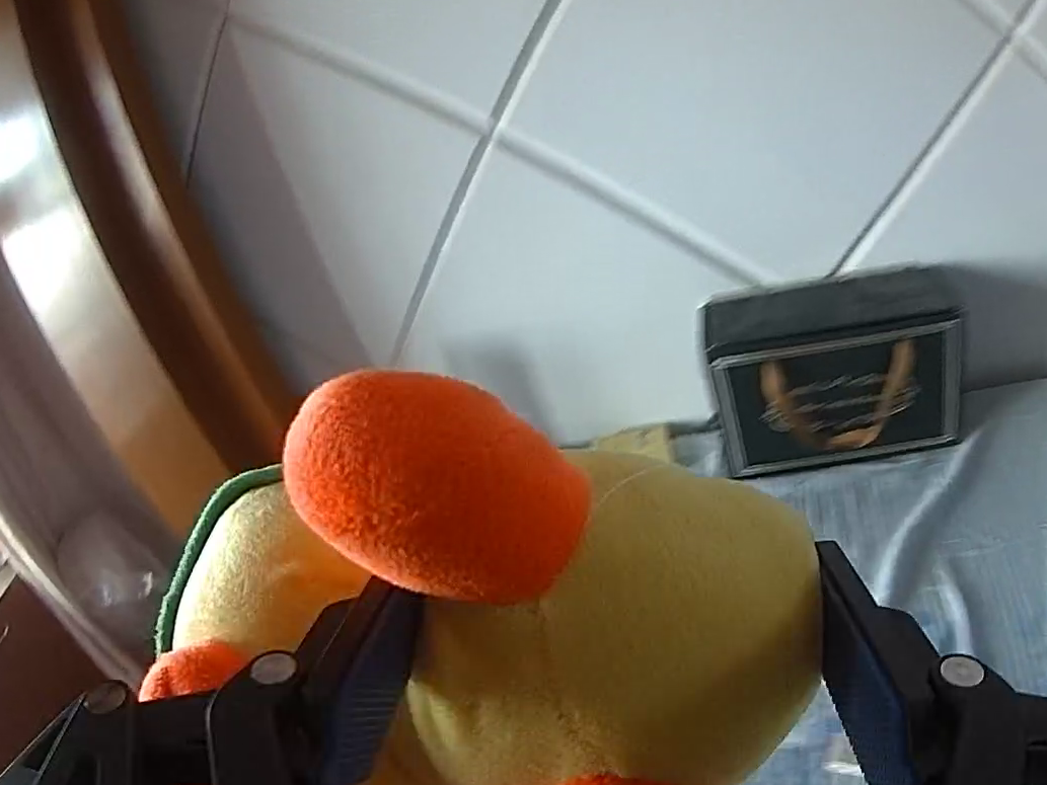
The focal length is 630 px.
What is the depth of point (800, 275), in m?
0.675
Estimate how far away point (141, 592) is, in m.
1.009
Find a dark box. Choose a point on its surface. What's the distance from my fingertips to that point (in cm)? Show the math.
Where the fingertips would meet: pixel (618, 555), depth ≈ 12.9 cm
Dark box: pixel (842, 369), depth ≈ 58.5 cm
Ahead = object depth − fingertip depth = 58.5 − 12.9 = 45.6 cm
Right of the fingertips ≈ 22.5 cm
Down from the fingertips ≈ -5.1 cm
Distance = √(ahead² + right² + down²) = √(45.6² + 22.5² + (-5.1)²) = 51.1 cm
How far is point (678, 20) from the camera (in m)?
0.540
